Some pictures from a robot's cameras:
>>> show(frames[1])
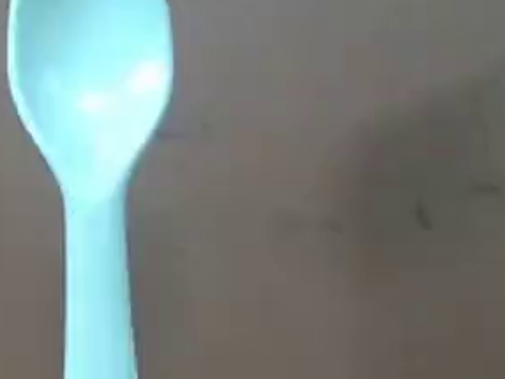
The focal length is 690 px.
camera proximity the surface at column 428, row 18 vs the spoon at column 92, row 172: spoon at column 92, row 172
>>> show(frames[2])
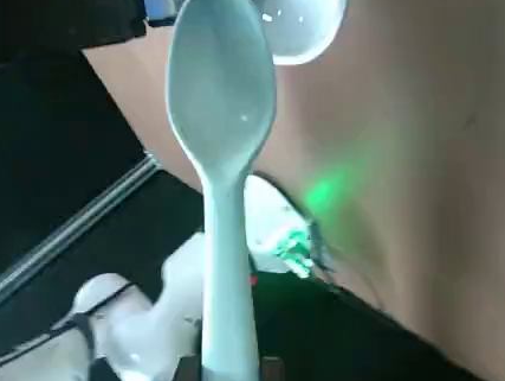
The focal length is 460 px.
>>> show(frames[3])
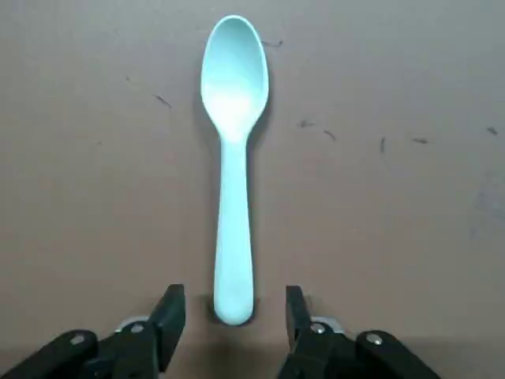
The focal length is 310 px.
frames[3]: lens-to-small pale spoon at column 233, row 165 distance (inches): 6.1
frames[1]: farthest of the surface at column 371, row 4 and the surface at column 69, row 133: surface at column 371, row 4
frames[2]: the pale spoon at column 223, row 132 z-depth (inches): 5.3
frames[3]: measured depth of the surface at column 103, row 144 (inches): 6.3
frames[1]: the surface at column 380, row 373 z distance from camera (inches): 9.2
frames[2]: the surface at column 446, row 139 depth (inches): 16.9
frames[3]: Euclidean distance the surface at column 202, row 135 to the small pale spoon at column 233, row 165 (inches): 0.9
